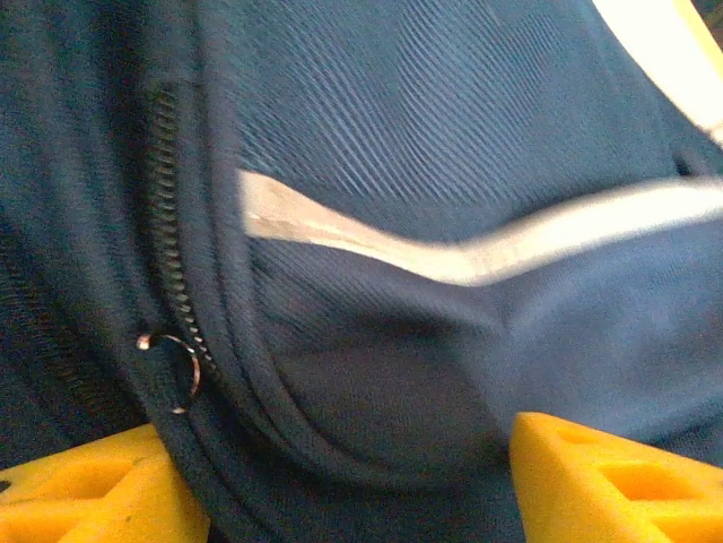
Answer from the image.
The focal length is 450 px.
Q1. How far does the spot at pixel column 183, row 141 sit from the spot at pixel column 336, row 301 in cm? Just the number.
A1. 3.5

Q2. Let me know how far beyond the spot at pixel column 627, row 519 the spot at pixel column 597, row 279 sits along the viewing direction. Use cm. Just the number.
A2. 5.2

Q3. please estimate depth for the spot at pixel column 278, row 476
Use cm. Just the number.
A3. 8.0

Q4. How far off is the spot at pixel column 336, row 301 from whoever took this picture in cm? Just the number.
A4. 7.7

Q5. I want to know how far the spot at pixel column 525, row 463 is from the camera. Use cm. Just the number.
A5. 8.8

